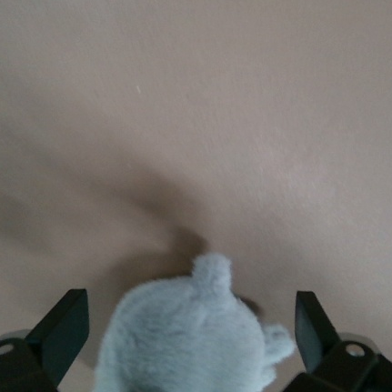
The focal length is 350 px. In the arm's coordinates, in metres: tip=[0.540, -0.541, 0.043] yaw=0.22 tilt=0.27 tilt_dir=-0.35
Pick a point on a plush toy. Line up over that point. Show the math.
Plush toy: pixel (193, 337)
Spot straight below the gripper: (189, 303)
Gap right in the image ~ 0.000 m
Gap up in the image ~ -0.011 m
Image right, in the arm's axes = (cos(yaw), sin(yaw)) = (cos(0.22), sin(0.22)) = (0.976, 0.218)
Image up, in the arm's axes = (-sin(yaw), cos(yaw)) = (-0.218, 0.976)
Move = gap right * image right + gap up * image up = 0.000 * (0.976, 0.218) + (-0.011) * (-0.218, 0.976) = (0.002, -0.011) m
Target = tip + move = (0.540, -0.541) + (0.002, -0.011) = (0.542, -0.552) m
Distance to move = sqrt(0.002**2 + (-0.011)**2) = 0.011 m
Lined up already (within 0.02 m)? 0.011 < 0.02, so yes
